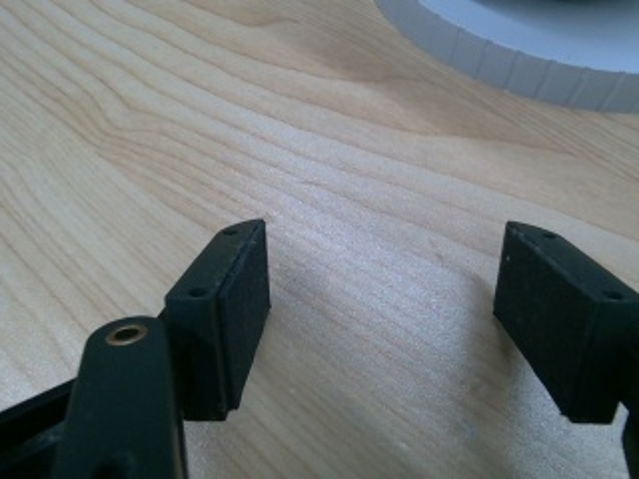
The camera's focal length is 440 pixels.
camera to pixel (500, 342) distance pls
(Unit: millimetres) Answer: 100 mm.
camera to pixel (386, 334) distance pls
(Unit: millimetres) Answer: 102 mm.
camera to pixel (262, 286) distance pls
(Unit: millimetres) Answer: 90 mm.
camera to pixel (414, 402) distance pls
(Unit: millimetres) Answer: 95 mm.
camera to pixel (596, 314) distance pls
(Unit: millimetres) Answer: 63 mm.
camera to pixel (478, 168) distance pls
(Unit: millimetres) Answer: 125 mm.
